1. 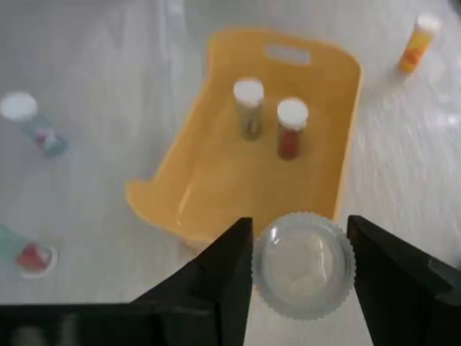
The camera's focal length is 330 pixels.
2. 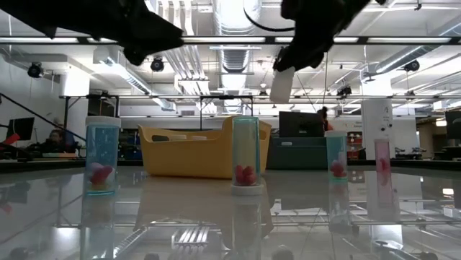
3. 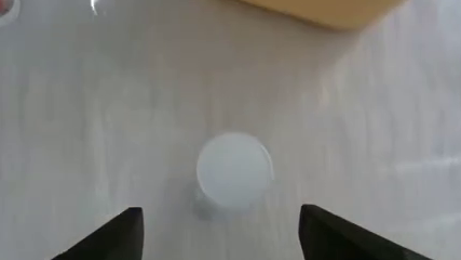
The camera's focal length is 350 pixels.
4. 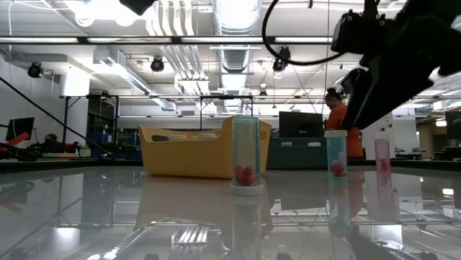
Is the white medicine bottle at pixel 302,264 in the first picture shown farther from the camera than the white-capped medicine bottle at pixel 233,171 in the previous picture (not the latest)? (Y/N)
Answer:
N
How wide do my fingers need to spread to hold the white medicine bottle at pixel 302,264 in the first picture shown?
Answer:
about 2.8 cm
